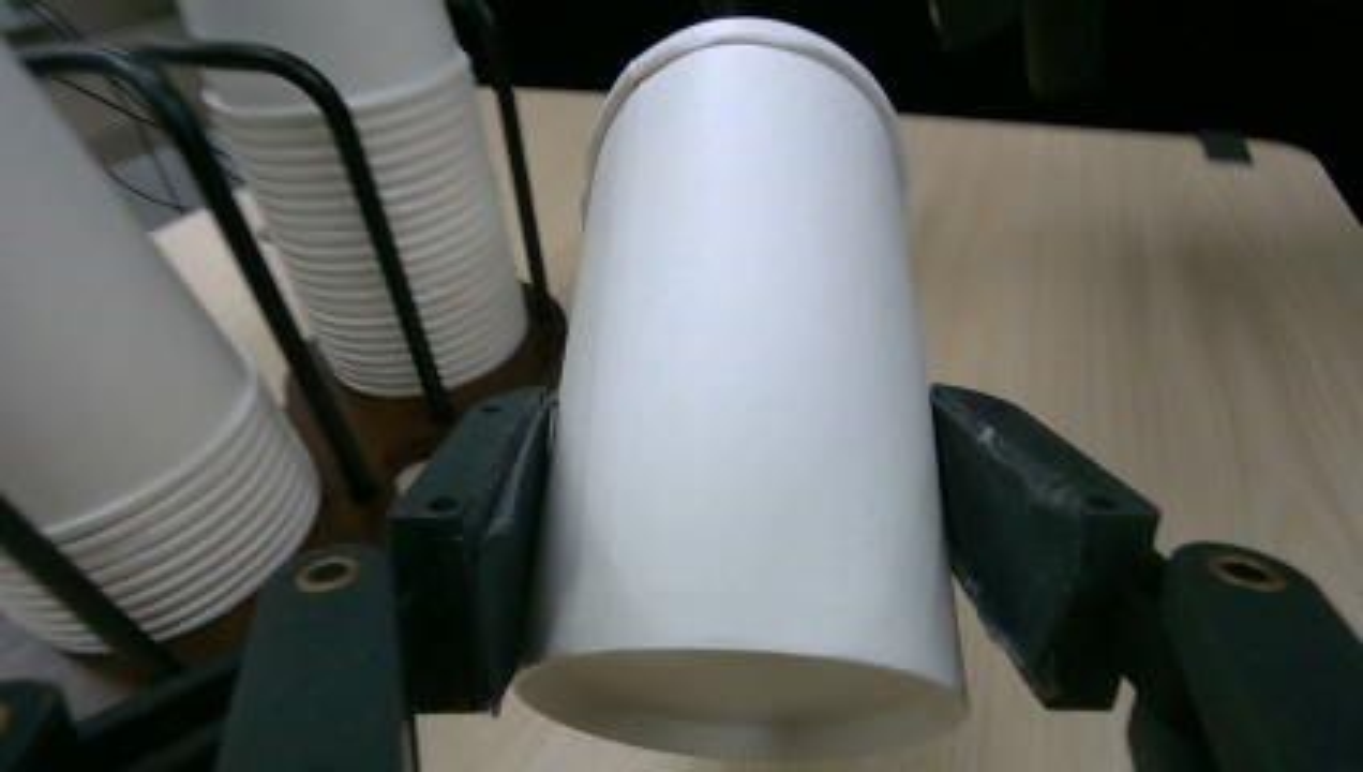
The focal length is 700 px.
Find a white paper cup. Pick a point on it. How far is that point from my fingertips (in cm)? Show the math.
Where the fingertips would meet: pixel (741, 432), depth ≈ 11.4 cm
White paper cup: pixel (744, 615), depth ≈ 6.2 cm
Ahead = object depth - fingertip depth = 6.2 - 11.4 = -5.2 cm
Right of the fingertips ≈ -0.4 cm
Down from the fingertips ≈ 1.3 cm
Straight-line distance = √(ahead² + right² + down²) = √((-5.2)² + (-0.4)² + 1.3²) = 5.4 cm
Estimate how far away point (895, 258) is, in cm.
9.4
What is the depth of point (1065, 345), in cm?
27.0
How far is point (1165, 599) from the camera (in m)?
0.059
